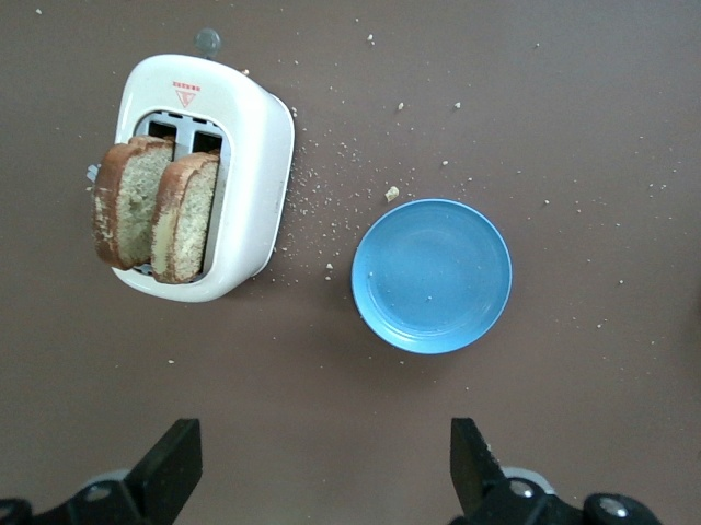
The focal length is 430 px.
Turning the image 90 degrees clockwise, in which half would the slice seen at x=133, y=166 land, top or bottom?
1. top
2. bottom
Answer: 1
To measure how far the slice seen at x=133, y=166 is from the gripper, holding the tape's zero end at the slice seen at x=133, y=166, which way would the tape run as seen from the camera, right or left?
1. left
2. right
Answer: 2
